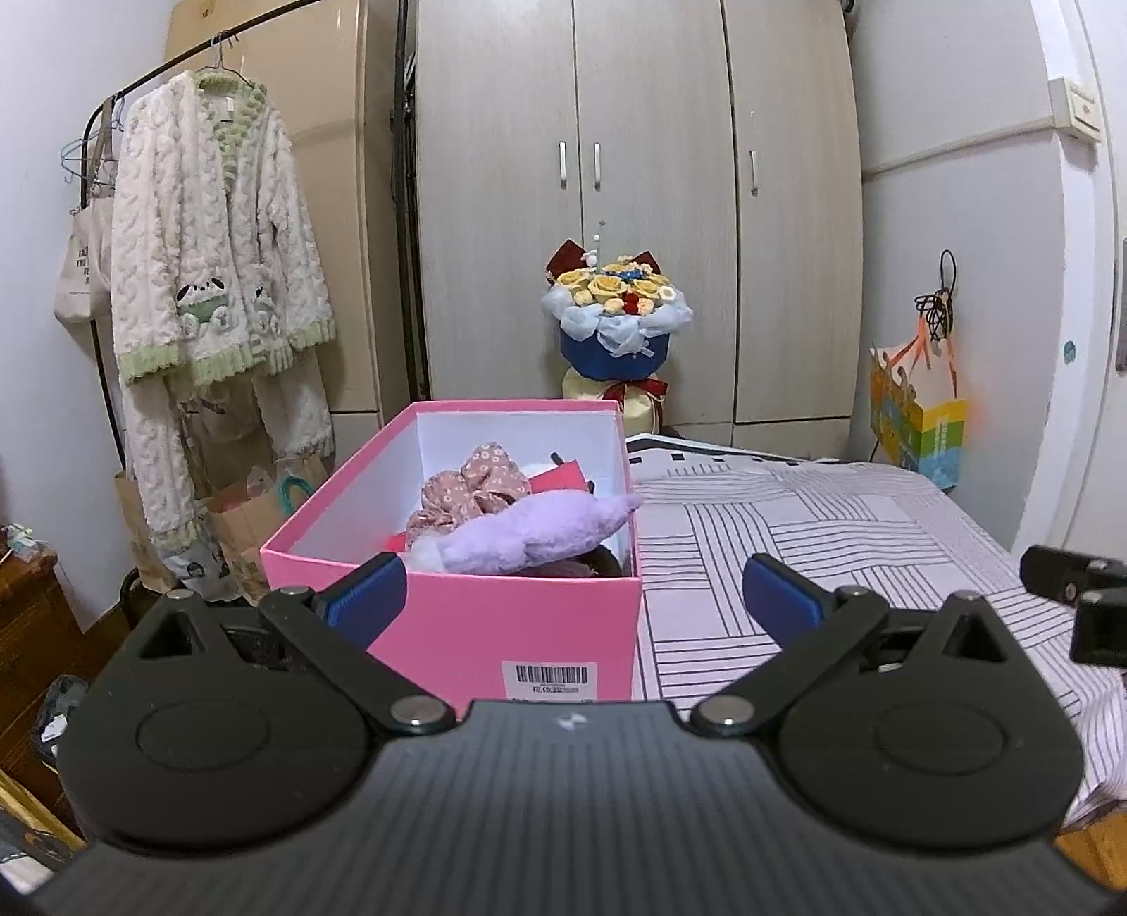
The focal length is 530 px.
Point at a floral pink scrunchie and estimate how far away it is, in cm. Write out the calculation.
Pixel: (469, 487)
Opposite edges: (405, 528), (515, 463)
Size in the image = √((515 − 405)² + (528 − 463)²) = 128 px
Physical size ≈ 9.9 cm
Depth = focal length × physical size ÷ size in the image = 530 × 9.9 ÷ 128 = 41.0 cm
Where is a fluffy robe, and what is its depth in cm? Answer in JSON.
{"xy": [212, 282], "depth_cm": 78.9}
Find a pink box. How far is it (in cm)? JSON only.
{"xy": [494, 635], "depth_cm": 24.6}
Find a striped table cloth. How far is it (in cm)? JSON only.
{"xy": [811, 536], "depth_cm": 45.1}
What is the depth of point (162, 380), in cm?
75.2
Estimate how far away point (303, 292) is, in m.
1.039
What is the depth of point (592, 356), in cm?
90.9
